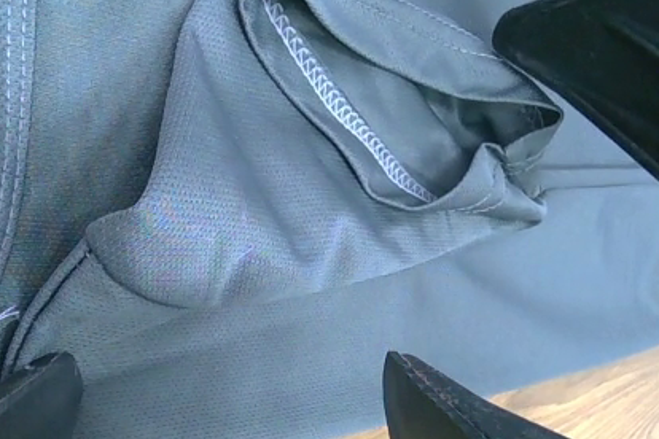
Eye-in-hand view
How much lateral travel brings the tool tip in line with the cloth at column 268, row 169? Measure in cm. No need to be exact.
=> 1 cm right
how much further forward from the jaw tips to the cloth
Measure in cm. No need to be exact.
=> around 6 cm
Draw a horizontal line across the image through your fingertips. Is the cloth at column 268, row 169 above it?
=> yes
